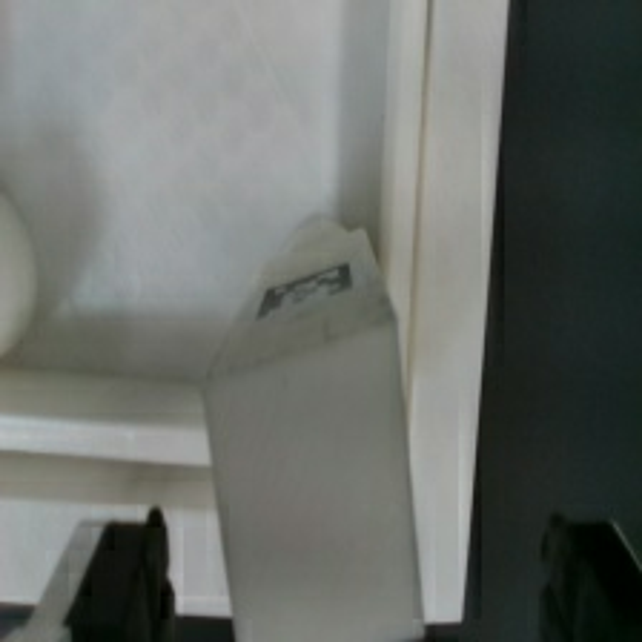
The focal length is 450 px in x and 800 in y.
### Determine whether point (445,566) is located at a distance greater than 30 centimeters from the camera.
No

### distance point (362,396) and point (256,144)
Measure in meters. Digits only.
0.095

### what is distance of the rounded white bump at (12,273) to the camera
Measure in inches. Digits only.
5.6

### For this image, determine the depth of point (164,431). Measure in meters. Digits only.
0.134

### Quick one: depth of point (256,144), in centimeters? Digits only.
15.0

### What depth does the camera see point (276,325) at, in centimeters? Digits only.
8.0

